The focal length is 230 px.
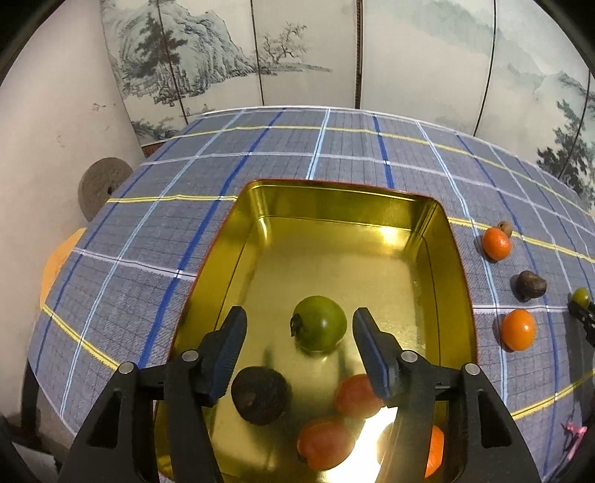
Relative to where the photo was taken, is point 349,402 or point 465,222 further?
point 465,222

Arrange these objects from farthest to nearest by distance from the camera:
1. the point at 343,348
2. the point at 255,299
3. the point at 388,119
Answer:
the point at 388,119, the point at 255,299, the point at 343,348

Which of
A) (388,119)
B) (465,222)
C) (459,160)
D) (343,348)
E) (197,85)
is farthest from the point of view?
(197,85)

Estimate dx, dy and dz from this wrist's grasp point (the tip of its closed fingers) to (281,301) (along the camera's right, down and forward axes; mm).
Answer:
(-13, 5, 47)

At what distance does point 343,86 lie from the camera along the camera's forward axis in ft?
2.201

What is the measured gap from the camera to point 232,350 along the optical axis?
0.089 m

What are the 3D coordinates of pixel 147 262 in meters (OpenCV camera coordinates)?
(-0.163, 0.012, 0.209)

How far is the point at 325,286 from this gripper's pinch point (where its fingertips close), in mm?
58

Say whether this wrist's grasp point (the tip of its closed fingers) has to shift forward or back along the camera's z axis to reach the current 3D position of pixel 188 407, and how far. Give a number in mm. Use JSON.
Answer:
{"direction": "back", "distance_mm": 81}

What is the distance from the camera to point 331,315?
137 millimetres

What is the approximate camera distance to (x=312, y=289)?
0.183m

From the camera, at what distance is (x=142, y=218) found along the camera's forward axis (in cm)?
25.5

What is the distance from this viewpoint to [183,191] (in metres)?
0.280

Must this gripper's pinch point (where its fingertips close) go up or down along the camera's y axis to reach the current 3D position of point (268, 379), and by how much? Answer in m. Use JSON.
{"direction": "down", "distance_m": 0.039}

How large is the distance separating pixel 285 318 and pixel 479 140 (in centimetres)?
61.6

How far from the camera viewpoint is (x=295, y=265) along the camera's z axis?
19.7cm

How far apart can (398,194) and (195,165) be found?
0.990 feet

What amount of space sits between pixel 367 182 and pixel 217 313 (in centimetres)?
22.4

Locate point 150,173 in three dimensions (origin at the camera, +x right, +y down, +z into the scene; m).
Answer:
(-0.263, -0.139, 0.328)

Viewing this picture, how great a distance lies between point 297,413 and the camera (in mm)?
125

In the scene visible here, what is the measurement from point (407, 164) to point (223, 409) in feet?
1.194

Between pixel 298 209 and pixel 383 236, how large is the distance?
8.6 cm

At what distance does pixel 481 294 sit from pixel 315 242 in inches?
6.79

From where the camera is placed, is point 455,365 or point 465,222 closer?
point 455,365

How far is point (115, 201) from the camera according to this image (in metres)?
0.290

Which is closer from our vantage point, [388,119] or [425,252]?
[425,252]

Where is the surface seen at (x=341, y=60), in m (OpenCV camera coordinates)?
(0.156, -0.681, 0.589)
